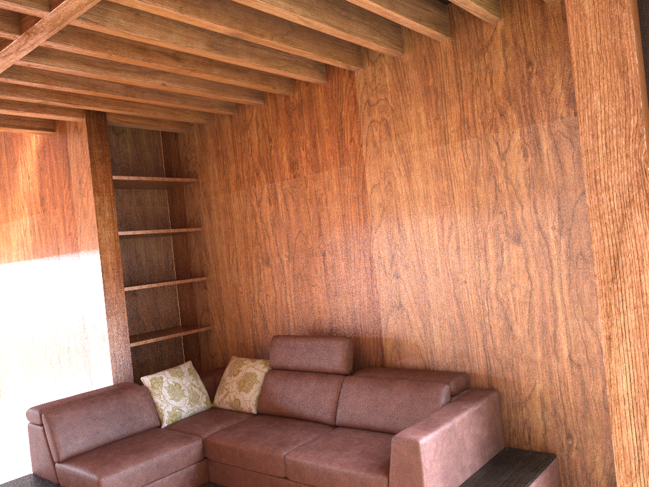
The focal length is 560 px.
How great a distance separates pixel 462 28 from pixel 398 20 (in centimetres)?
44

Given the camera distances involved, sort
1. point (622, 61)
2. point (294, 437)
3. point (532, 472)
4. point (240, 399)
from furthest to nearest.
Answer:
point (240, 399) → point (294, 437) → point (532, 472) → point (622, 61)

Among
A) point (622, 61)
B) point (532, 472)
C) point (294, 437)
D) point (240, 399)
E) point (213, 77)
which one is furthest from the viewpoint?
point (240, 399)

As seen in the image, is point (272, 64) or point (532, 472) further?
point (272, 64)

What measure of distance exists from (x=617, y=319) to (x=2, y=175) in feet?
16.0

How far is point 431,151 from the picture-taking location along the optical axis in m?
3.02

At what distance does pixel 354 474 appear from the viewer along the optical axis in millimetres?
2467

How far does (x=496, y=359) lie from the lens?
2859 mm

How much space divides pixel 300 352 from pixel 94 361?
1.47 metres

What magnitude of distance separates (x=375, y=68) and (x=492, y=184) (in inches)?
38.8

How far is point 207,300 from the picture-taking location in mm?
4334

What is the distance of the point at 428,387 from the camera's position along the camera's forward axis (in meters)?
2.80

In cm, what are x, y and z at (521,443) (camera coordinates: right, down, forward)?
(94, 98, 280)

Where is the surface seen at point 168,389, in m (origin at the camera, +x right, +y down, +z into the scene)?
(-1.04, 0.90, 3.54)

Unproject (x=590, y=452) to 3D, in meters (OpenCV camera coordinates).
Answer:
(1.19, 0.95, 2.60)

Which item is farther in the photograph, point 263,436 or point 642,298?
point 263,436

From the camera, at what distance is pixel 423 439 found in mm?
2276

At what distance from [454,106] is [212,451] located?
7.48ft

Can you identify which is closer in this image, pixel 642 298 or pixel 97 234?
pixel 642 298

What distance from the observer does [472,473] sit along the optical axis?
2.55 m

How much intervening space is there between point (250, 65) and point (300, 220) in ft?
3.47

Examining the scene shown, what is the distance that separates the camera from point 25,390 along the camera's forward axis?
15.0 feet

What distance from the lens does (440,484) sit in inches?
91.9
